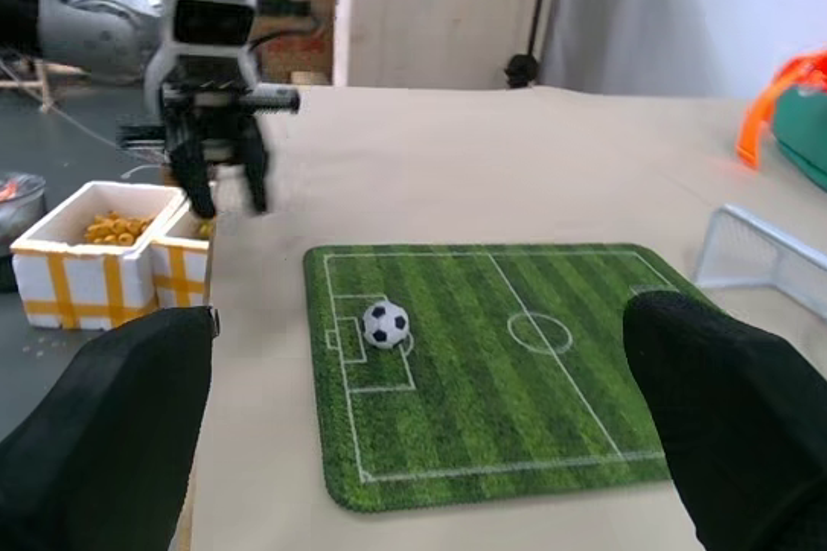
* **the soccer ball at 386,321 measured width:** 2.2 centimetres
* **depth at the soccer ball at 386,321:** 28.0 centimetres
